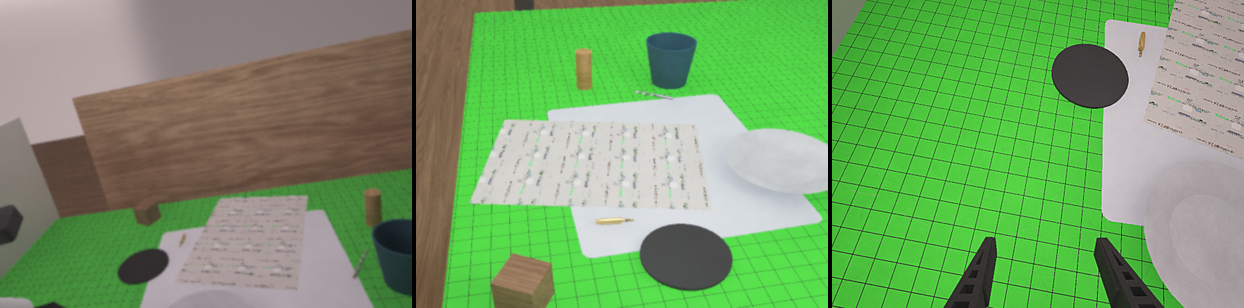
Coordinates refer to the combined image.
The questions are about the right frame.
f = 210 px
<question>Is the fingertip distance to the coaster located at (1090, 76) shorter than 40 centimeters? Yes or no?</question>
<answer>yes</answer>
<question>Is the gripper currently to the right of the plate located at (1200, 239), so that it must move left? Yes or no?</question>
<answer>no</answer>
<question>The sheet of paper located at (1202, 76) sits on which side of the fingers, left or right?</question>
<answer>right</answer>
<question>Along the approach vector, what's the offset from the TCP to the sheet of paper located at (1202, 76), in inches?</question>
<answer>roughly 8.6 inches</answer>
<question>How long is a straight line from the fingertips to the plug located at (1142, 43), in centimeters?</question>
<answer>roughly 30.7 centimeters</answer>
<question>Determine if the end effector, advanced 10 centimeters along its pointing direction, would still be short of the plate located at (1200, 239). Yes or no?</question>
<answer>no</answer>
